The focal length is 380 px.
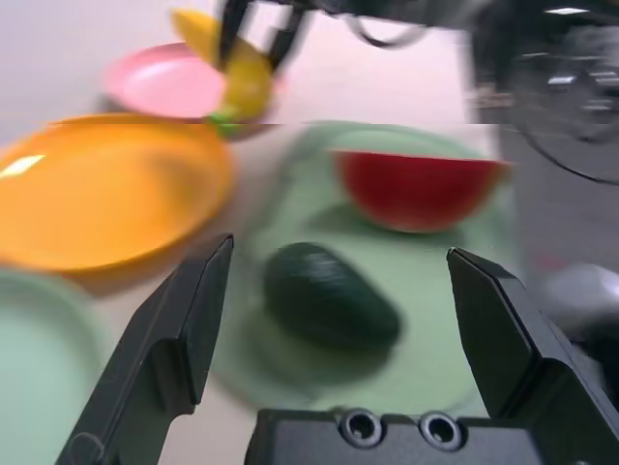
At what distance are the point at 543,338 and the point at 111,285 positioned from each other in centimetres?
26.4

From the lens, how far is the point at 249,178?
1.169 ft

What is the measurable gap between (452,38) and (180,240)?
0.576 metres

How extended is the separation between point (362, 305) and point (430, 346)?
6.7 centimetres

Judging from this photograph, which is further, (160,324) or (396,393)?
(396,393)

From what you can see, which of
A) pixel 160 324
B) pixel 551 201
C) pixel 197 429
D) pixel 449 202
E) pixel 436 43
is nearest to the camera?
pixel 160 324

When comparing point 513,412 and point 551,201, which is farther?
point 551,201

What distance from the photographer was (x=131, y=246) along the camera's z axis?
0.280 metres

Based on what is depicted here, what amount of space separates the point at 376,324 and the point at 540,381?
135 millimetres

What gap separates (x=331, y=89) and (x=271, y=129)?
0.408 ft

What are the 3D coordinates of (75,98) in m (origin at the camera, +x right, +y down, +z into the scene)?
(-0.265, -0.154, 0.430)

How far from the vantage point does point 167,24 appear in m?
0.597

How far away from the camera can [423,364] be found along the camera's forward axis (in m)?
0.233

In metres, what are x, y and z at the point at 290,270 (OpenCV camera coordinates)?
(-0.010, 0.020, 0.207)

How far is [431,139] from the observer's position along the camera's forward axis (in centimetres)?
42.1

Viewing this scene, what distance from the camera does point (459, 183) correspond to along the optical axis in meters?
0.287

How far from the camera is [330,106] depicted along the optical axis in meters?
0.462

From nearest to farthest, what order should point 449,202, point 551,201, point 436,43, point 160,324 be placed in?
1. point 160,324
2. point 449,202
3. point 436,43
4. point 551,201

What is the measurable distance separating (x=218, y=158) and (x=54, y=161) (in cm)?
14.7

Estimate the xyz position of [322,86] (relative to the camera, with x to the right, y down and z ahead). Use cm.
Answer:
(1.7, -19.1, 49.5)

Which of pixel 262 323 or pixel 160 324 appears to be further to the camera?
pixel 262 323

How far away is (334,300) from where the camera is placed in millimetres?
204

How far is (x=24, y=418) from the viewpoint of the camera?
7.94 inches
